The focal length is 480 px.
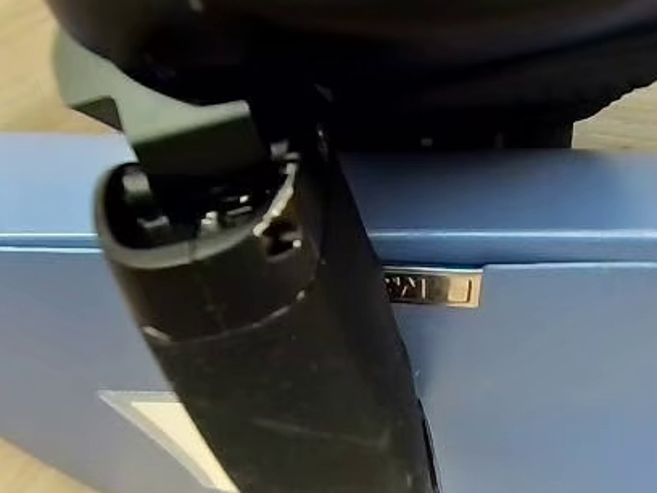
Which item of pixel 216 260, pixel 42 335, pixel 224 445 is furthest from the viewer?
pixel 42 335

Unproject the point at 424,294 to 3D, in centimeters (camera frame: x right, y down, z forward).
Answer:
(1.5, 0.8, 7.6)

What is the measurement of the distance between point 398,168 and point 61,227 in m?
0.062

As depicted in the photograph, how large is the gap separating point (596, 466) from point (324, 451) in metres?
0.060

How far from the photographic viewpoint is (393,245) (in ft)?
0.241

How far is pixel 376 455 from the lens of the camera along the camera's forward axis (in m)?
0.071

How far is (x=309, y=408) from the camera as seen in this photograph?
0.216ft

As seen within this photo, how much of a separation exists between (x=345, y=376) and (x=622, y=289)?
4.2 centimetres

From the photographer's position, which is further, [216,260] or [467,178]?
[467,178]

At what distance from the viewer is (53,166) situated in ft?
0.349

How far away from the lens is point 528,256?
0.223ft

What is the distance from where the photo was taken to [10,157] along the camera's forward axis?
112 mm

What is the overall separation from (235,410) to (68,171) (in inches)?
2.56

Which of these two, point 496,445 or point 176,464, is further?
point 176,464

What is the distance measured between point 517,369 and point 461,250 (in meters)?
0.026

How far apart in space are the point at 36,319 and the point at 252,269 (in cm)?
8.2

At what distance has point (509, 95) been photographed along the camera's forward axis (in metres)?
0.064

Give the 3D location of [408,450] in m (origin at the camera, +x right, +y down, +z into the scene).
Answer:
(0.013, 0.032, 0.074)

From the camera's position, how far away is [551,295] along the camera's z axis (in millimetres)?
69

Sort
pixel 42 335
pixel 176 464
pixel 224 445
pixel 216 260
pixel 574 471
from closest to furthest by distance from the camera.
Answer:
pixel 216 260 < pixel 224 445 < pixel 574 471 < pixel 42 335 < pixel 176 464

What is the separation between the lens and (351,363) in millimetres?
63

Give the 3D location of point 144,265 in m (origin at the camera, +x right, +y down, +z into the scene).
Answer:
(-0.020, 0.002, 0.056)

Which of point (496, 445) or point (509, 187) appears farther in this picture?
point (496, 445)
